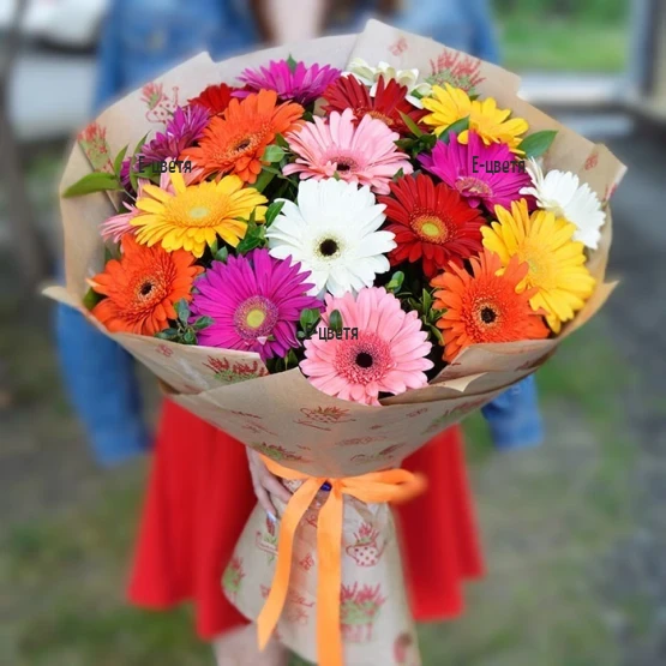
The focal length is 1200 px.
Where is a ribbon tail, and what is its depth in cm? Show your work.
Pixel: (285, 561)
Opposite edges: (261, 649), (309, 479)
Size in pixels = sqrt((309 - 261)^2 + (649 - 479)^2) = 177 px
Real size: about 14.5 cm
Depth = focal length * real size / size in pixels = 1200 * 14.5 / 177 = 98.3 cm
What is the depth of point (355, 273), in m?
0.87
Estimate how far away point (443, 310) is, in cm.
87.1
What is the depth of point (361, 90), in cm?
94.7
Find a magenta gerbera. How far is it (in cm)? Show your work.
Pixel: (253, 304)
Opposite edges: (191, 310), (318, 299)
Size in pixels = sqrt((318 - 191)^2 + (310 - 299)^2) = 127 px
Real size: about 9.2 cm
Depth = focal length * real size / size in pixels = 1200 * 9.2 / 127 = 86.9 cm
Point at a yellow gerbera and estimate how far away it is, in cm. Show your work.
Pixel: (197, 214)
Opposite edges: (131, 222), (267, 202)
Size in pixels = sqrt((267 - 131)^2 + (222 - 202)^2) = 137 px
Real size: about 10.2 cm
Depth = focal length * real size / size in pixels = 1200 * 10.2 / 137 = 89.3 cm
